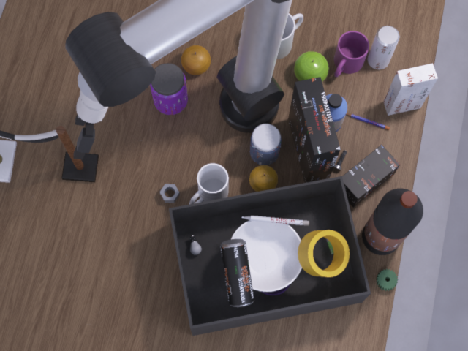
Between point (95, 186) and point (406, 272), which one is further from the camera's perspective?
point (406, 272)

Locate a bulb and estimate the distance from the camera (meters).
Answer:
(194,246), 1.876 meters

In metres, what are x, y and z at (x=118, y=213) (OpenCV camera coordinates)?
(-0.262, 0.087, 1.925)

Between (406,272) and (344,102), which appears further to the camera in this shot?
(406,272)

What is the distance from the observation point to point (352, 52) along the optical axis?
6.714 feet

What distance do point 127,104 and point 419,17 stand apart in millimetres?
746

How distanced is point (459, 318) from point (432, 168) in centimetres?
65.9

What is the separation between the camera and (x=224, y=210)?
1887 mm

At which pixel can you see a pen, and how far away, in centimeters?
[277,220], 182.2 centimeters

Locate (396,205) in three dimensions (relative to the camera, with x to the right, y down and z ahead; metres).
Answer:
(0.317, 0.059, 1.646)

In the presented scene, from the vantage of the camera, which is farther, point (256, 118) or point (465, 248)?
point (465, 248)

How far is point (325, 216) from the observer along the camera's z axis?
1923 millimetres

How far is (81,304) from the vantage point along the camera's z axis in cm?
186.3

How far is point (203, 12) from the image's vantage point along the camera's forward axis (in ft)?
4.54

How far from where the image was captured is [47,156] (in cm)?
196.5

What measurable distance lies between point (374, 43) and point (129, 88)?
75.6cm

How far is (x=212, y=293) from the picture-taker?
186.9 cm

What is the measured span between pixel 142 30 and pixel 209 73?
26.22 inches

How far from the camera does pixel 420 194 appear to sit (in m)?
2.78
